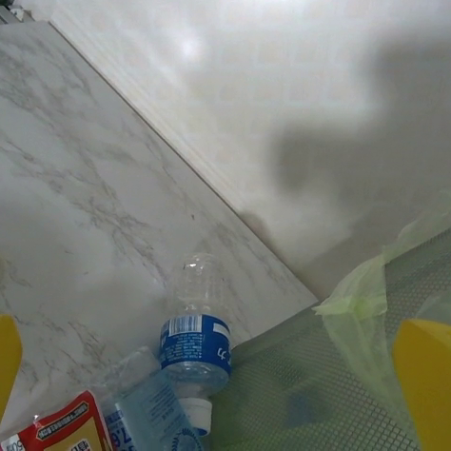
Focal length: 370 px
If the bagged bin at (432, 270) were picked up and set down at the red packet at (61, 427), it would have traveled across the image to the left.
the on-screen vertical direction for getting the red packet at (61, 427) to the bagged bin at (432, 270) is up
